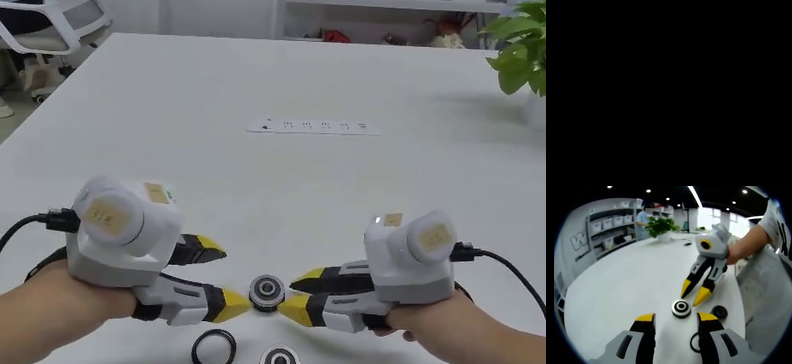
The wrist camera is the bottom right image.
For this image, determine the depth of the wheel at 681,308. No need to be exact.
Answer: 0.15 meters or so.
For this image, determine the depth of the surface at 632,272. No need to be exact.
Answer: 0.32 meters or so.
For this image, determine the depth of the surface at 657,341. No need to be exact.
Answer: 0.11 meters or so.
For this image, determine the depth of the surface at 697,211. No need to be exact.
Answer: 3.43 meters or so.
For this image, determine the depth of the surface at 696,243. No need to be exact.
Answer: 0.18 meters or so.
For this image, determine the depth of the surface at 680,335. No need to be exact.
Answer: 0.12 meters or so.
